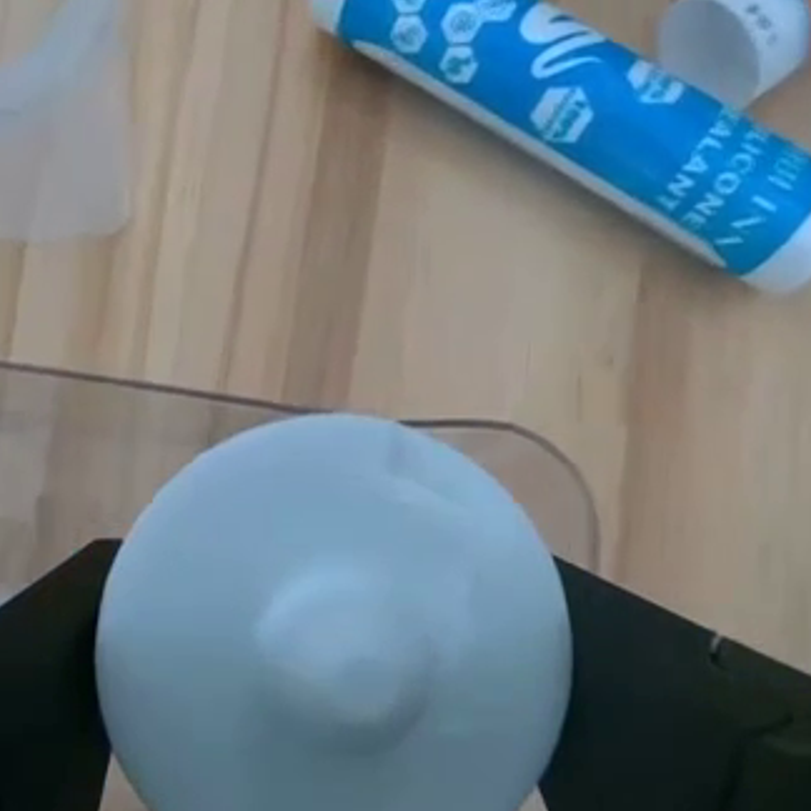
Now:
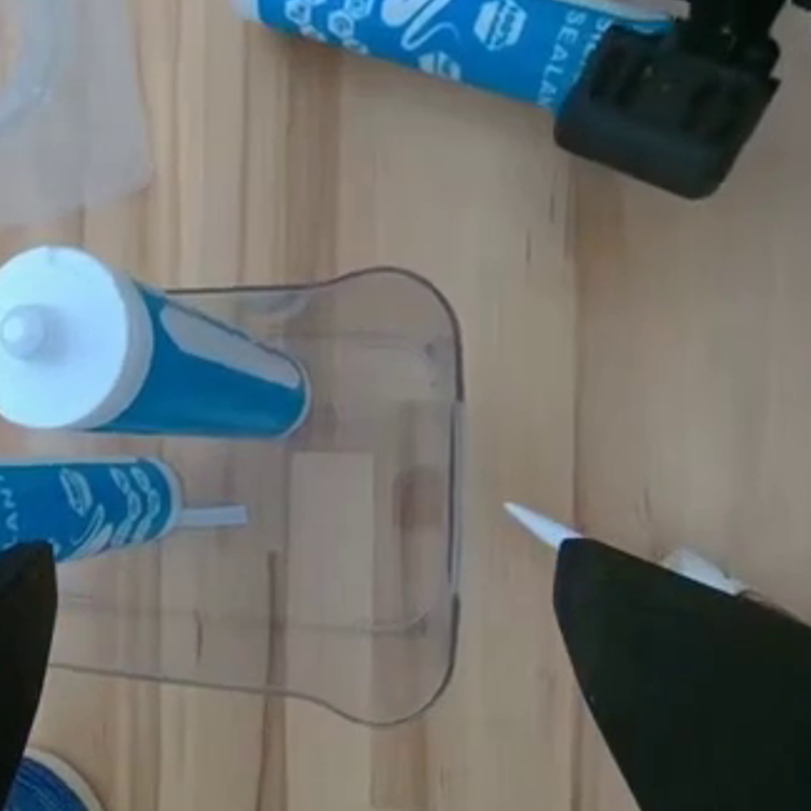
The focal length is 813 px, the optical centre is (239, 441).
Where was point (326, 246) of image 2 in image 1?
[341, 352]
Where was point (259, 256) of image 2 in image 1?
[252, 352]
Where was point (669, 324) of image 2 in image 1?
[724, 517]
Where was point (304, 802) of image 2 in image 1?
out of view
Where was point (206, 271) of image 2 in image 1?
[182, 363]
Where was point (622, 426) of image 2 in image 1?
hidden
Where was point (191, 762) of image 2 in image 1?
out of view
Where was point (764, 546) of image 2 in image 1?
hidden
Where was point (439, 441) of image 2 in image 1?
hidden
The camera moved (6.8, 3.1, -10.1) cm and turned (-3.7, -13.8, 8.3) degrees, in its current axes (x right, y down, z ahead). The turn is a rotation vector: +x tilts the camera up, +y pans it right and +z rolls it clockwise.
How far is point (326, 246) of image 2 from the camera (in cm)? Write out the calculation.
Same point in image 1: (341, 352)
Lens distortion: small
With the camera's turn undone = (341, 352) rotated by (3.7, 13.8, -8.3) degrees = (532, 262)
Parallax in x = 532 - 326 = 206 px
Pixels from centre = 532 - 239 = 293 px
Depth = (focal length * move right - pixels from centre * move ahead) / parallax = (813 * 6.8 - 293 * (-10.1)) / 206 = (5528.4 - (-2959.3)) / 206 = 8487.7 / 206 = 41.2 cm
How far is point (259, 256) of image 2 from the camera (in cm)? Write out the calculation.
Same point in image 1: (252, 352)
Lens distortion: small
With the camera's turn undone = (252, 352) rotated by (3.7, 13.8, -8.3) degrees = (435, 279)
Parallax in x = 435 - 259 = 176 px
Pixels from centre = 435 - 239 = 196 px
Depth = (focal length * move right - pixels from centre * move ahead) / parallax = (813 * 6.8 - 196 * (-10.1)) / 176 = (5528.4 - (-1979.6)) / 176 = 7508 / 176 = 42.7 cm
